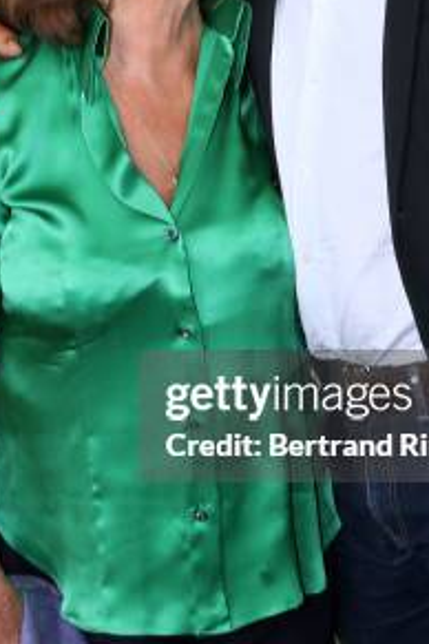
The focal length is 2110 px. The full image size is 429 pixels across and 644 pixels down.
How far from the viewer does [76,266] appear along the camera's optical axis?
2822 mm

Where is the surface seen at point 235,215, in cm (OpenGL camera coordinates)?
(3, 15, -288)

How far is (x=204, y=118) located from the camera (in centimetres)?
291

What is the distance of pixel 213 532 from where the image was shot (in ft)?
9.65

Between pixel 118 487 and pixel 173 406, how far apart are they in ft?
0.48

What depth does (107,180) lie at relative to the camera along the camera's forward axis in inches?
112

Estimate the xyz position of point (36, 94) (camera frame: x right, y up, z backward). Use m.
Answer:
(-0.24, 0.31, -2.88)

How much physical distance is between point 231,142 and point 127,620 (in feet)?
2.22

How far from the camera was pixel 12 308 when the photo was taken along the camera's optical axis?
286 cm

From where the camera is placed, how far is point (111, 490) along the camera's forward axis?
293cm

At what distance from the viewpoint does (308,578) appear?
2990mm

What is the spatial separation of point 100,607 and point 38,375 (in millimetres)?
333

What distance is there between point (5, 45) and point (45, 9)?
0.24 feet

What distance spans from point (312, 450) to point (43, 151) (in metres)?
0.57

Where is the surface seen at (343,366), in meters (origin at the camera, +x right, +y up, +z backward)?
(0.18, -0.06, -2.86)

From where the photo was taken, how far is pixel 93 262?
9.27 ft

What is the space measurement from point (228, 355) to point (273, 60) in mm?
409

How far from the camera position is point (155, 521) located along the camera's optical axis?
2.94 metres
